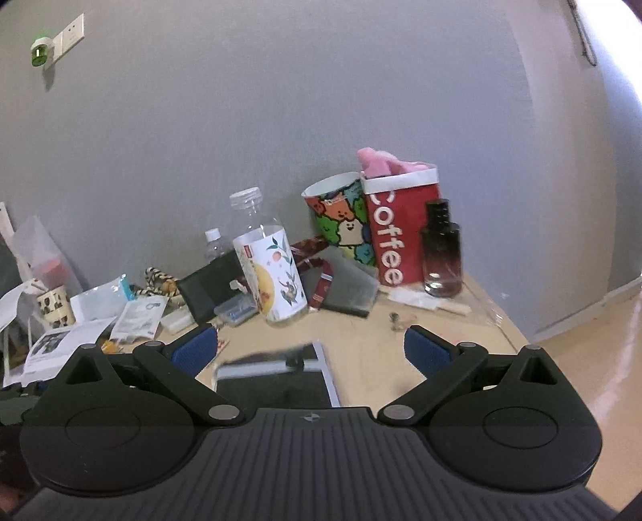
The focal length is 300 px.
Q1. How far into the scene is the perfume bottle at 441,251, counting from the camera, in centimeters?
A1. roughly 32.1 centimetres

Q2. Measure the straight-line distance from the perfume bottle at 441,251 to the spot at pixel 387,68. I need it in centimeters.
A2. roughly 29.2 centimetres

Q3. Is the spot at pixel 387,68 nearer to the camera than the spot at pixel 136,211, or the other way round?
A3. the spot at pixel 387,68

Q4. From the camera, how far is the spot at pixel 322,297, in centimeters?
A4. roughly 38.5 centimetres

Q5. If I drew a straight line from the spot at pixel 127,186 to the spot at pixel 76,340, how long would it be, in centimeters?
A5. roughly 30.3 centimetres

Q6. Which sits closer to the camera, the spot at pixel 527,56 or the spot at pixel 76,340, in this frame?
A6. the spot at pixel 76,340

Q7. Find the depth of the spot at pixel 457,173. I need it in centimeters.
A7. roughly 43.6 centimetres

